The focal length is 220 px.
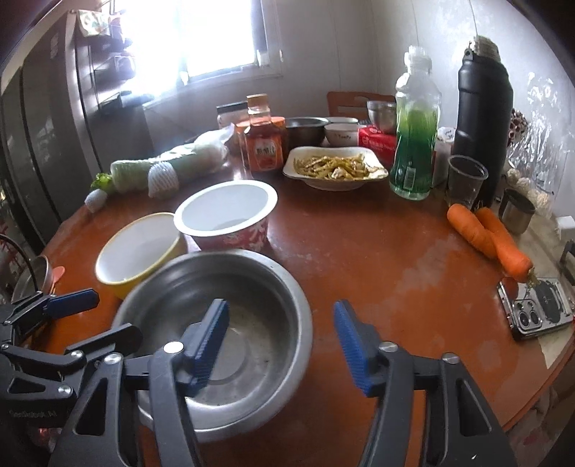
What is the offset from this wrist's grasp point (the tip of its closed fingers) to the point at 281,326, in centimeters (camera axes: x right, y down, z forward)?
(-0.3, 1.9, 1.7)

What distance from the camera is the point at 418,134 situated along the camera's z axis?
9.08 inches

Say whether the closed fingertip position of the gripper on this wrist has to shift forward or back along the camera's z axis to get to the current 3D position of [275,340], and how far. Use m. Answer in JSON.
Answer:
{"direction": "forward", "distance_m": 0.020}

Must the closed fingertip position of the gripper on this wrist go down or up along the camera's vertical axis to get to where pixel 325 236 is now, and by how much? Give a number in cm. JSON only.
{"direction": "up", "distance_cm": 4.8}

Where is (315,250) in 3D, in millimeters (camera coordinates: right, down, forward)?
(33, 4, 232)

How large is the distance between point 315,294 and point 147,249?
20.4 centimetres

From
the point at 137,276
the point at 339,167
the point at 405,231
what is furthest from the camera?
the point at 339,167

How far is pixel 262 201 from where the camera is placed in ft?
0.778

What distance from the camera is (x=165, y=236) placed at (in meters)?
0.232

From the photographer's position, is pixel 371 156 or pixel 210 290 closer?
pixel 210 290

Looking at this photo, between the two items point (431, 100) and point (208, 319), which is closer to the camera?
point (208, 319)

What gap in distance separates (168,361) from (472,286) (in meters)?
0.257

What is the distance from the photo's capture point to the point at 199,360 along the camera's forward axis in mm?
71

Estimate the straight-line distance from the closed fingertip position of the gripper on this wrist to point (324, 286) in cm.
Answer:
7.5

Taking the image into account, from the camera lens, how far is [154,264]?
0.166 m

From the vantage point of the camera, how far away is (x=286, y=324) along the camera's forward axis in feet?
0.462

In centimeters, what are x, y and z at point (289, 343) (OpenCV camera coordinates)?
(0.4, 6.0, 12.7)

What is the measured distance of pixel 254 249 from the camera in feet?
0.727

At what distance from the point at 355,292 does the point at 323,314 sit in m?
0.036

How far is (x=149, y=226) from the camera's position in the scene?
23.4 centimetres

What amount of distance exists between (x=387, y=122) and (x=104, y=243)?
548 mm

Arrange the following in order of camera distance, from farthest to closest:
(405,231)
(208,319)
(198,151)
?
(198,151) → (405,231) → (208,319)

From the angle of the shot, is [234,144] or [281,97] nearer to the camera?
[234,144]

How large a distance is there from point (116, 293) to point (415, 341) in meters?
0.263

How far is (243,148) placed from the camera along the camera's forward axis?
40.9 centimetres

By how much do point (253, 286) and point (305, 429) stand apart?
11.1 centimetres

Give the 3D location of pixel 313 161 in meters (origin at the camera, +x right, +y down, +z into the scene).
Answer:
(0.055, -0.154, 0.381)
